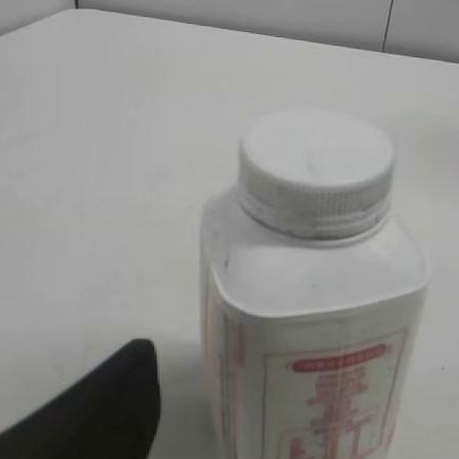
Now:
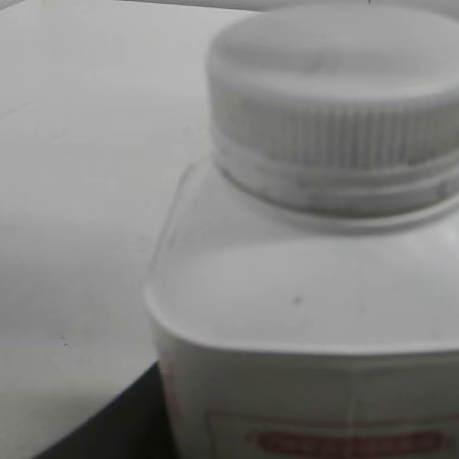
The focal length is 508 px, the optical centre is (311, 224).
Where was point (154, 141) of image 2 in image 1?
[165, 172]
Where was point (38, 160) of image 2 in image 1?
[60, 184]
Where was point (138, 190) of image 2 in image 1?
[145, 221]
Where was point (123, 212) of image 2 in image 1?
[129, 243]
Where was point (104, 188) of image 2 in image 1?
[115, 217]
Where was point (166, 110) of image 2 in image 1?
[179, 140]
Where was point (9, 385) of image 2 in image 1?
[17, 399]
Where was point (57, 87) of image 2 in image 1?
[83, 110]
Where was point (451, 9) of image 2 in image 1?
out of view
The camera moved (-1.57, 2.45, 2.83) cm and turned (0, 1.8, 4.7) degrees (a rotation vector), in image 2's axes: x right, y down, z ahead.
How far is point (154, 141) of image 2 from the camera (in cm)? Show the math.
In image 1: (165, 172)
Lens distortion: small
With the camera's turn undone = (165, 172) rotated by (0, -1.8, -4.7) degrees = (144, 184)
Parallax in y = 184 - 141 = 43 px
Pixels from centre = 184 - 224 = -40 px
Depth = (focal length · move down - pixels from centre · move ahead) / parallax = (508 · 2.45 - (-40) · 2.83) / 43 = (1244.6 - (-113.2)) / 43 = 1357.8 / 43 = 31.6 cm
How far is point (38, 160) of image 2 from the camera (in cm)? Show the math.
In image 1: (60, 184)
Lens distortion: small
With the camera's turn undone = (60, 184) rotated by (0, -1.8, -4.7) degrees = (37, 205)
Parallax in y = 205 - 160 = 45 px
Pixels from centre = 205 - 224 = -19 px
Depth = (focal length · move down - pixels from centre · move ahead) / parallax = (508 · 2.45 - (-19) · 2.83) / 45 = (1244.6 - (-53.77)) / 45 = 1298.37 / 45 = 28.9 cm
